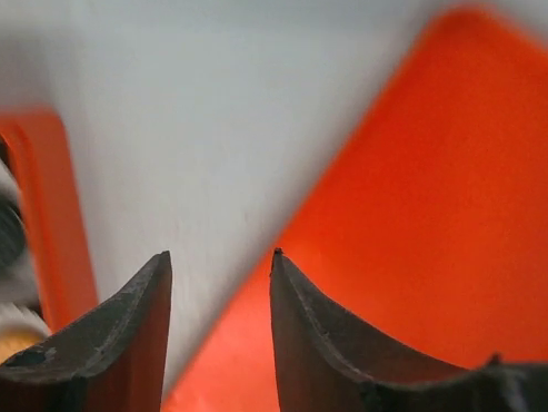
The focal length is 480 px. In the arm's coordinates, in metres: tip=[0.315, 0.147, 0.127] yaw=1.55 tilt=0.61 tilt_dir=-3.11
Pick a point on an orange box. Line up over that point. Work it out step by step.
Orange box: at (490, 225)
Going straight down, the gripper lands at: (229, 182)
Gap right in the picture ~ 0.149 m
Gap up in the picture ~ -0.024 m
Picture right, in the arm's axes = (cos(yaw), sin(yaw)) = (cos(1.55), sin(1.55)) = (0.021, 1.000)
Picture up, in the arm's axes = (-sin(yaw), cos(yaw)) = (-1.000, 0.021)
Move = gap right * picture right + gap up * picture up = 0.149 * (0.021, 1.000) + (-0.024) * (-1.000, 0.021) = (0.027, 0.148) m
Goal = tip + move = (0.315, 0.147) + (0.027, 0.148) = (0.342, 0.295) m
Distance to move = sqrt(0.027**2 + 0.148**2) = 0.150 m
Lined up to begin with (within 0.02 m)? 0.150 >= 0.02, so no
